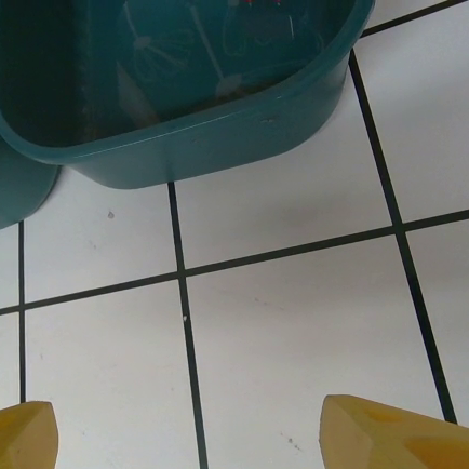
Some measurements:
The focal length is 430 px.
Operator: Compute the depth of the teal bin at [132, 92] in camera coordinates. Answer in centimeters. Leave out the unit.
Robot: 24.3
Operator: What lateral correction lines the TCP up with the teal bin at [132, 92] (centimeters)? Leave out the unit. Use signs: + is right.
Robot: -2.8
